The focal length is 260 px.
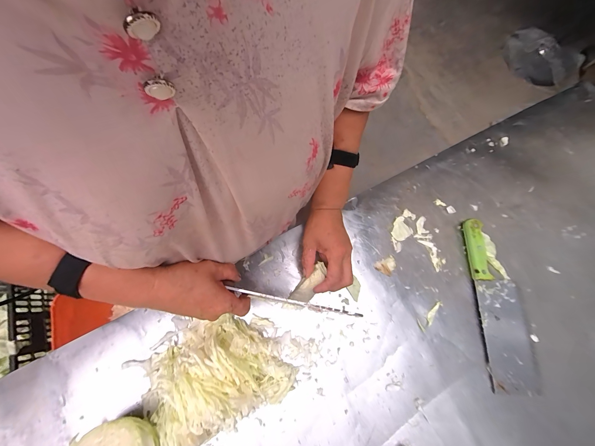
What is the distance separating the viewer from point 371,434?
38.9cm

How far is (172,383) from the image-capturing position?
1.165ft

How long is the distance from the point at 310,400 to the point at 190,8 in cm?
47.5

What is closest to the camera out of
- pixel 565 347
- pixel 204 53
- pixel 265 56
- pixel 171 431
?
pixel 204 53

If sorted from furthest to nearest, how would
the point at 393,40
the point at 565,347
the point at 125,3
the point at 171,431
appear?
1. the point at 565,347
2. the point at 171,431
3. the point at 393,40
4. the point at 125,3

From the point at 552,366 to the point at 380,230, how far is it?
35.2 cm

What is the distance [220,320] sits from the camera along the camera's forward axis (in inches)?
16.17

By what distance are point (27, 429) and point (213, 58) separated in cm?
56.4

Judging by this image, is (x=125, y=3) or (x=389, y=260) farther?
(x=389, y=260)

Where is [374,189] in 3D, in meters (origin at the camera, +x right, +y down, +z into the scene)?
(0.157, -0.068, 0.523)

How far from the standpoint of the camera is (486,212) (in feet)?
1.666

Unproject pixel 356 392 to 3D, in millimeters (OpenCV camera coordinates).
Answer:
(94, 269, 406)

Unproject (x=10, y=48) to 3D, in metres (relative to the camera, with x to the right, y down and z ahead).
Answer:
(-0.120, -0.073, 0.106)

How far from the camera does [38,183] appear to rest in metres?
0.159

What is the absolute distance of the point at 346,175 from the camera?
0.383 metres

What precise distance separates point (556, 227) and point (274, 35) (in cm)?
65.2

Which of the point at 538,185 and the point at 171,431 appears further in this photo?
the point at 538,185

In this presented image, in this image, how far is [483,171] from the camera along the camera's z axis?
21.05 inches

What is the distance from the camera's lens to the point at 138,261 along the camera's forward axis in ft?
0.769

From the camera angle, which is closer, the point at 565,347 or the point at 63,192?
the point at 63,192

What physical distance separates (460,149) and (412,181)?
14.5 centimetres

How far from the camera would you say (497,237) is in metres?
0.493

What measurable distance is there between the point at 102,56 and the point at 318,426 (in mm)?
488
